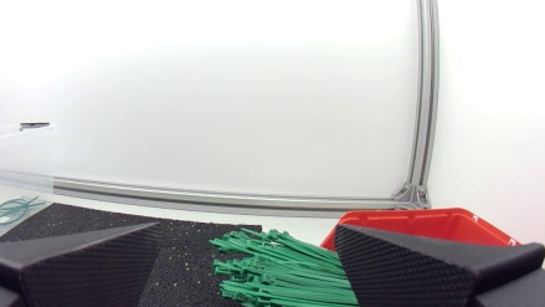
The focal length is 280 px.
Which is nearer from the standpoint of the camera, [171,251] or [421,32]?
[171,251]

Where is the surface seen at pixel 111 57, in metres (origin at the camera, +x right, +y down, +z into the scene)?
(-0.384, -0.234, 0.572)

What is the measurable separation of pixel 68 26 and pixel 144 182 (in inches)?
18.63

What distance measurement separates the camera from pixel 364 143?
2.075 ft

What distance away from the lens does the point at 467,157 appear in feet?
1.52

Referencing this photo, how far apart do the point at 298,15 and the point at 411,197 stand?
0.49 m

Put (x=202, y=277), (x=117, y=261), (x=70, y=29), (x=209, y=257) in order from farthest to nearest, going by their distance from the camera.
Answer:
(x=70, y=29) > (x=209, y=257) > (x=202, y=277) > (x=117, y=261)

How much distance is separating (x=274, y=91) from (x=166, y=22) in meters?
0.30

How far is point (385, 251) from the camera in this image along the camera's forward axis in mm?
70

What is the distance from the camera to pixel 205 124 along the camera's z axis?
2.013 ft

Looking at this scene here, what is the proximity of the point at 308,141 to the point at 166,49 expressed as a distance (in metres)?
0.38

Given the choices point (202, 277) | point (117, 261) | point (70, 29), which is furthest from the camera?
point (70, 29)

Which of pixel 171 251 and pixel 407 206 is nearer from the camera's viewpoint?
pixel 171 251

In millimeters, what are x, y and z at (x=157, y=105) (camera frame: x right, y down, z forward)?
(-262, -112, 600)

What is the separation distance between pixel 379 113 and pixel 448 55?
0.724 ft

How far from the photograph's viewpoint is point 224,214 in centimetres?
59.7

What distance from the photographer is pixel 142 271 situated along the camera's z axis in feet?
0.27

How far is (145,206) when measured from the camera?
58.6 centimetres

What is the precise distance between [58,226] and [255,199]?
0.41 m

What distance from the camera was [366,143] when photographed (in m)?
0.63

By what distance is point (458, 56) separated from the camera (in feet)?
1.56

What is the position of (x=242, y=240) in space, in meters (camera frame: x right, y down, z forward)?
(-0.031, 0.093, 0.290)

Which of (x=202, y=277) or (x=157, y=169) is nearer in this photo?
(x=202, y=277)
